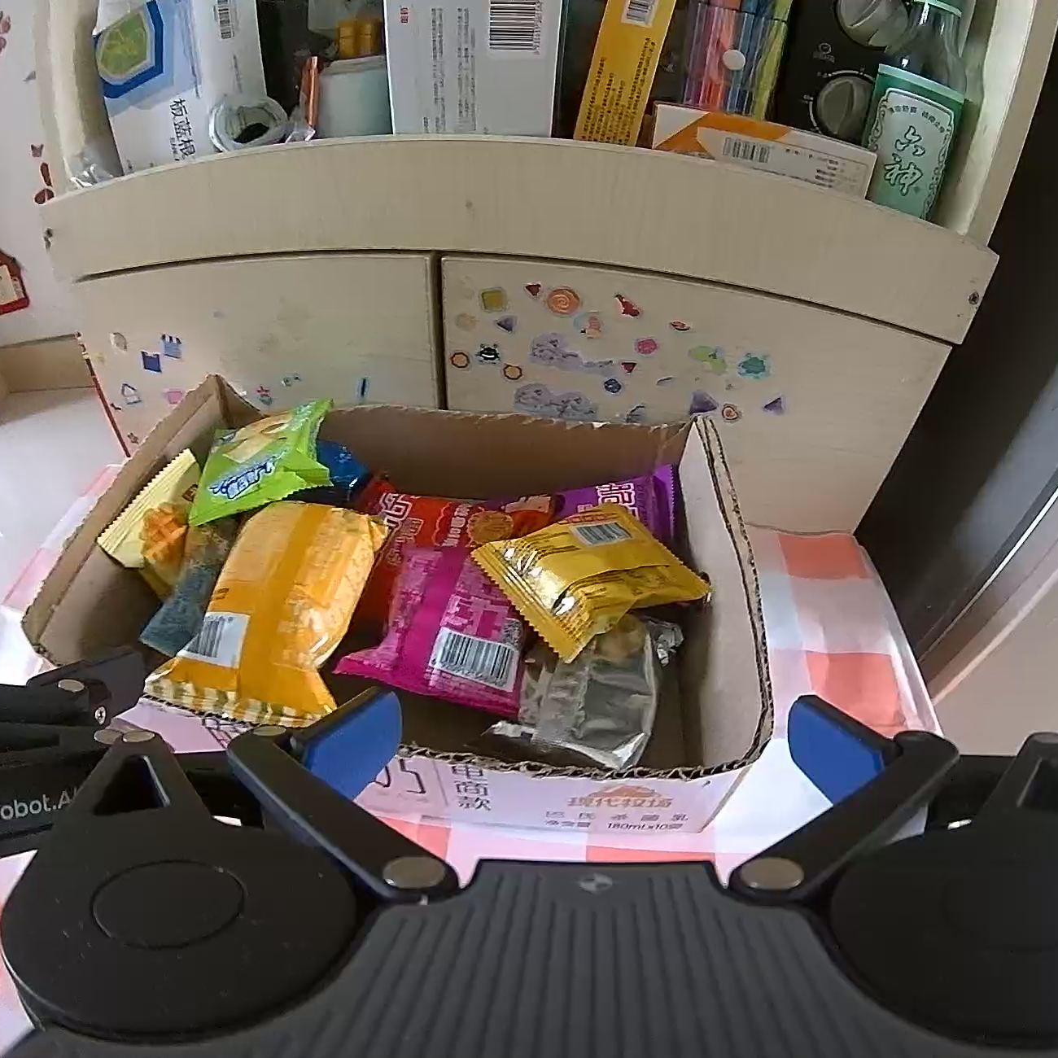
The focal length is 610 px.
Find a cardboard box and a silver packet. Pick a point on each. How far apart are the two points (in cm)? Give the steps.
Cardboard box: pixel (474, 63), depth: about 18.4 cm
Silver packet: pixel (592, 710), depth: about 22.7 cm
Offset across the image: about 26.7 cm
Depth offset = 22.7 - 18.4 = 4.3 cm
Total distance = sqrt(offset across the image^2 + depth offset^2) = sqrt(26.7^2 + 4.3^2) = 27.0 cm
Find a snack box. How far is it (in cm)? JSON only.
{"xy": [709, 133], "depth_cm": 22.6}
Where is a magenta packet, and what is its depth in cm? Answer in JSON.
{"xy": [451, 640], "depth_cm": 22.2}
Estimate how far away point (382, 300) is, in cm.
26.9
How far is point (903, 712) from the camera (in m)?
0.285
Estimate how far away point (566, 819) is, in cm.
21.4
